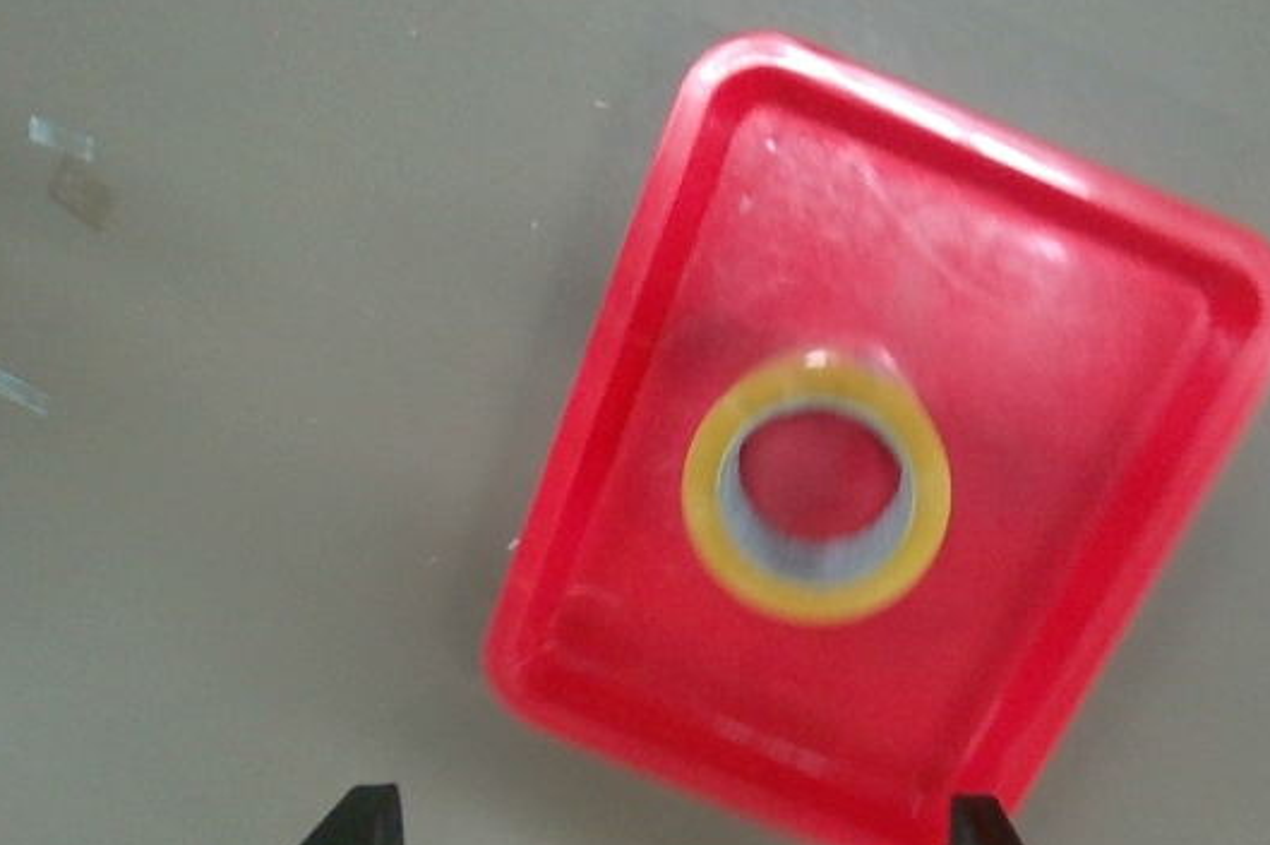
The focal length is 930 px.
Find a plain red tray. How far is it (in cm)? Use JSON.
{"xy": [1052, 330], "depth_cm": 40.4}
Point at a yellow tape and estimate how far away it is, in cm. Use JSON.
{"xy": [817, 486], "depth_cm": 43.7}
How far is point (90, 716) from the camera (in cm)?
52.5
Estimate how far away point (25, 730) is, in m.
0.534
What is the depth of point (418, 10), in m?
0.399
